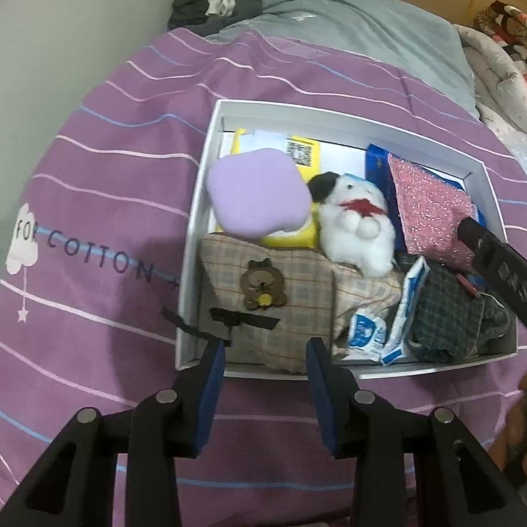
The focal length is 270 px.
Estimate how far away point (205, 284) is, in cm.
16.0
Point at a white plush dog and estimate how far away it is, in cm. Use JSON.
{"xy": [356, 226], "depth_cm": 14.3}
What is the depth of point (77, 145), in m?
0.168
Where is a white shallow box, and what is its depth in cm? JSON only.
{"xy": [319, 124], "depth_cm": 19.7}
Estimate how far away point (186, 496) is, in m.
0.111
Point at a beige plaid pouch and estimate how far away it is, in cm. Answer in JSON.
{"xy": [307, 314], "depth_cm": 13.9}
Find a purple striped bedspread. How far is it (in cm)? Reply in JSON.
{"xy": [78, 332], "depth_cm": 13.5}
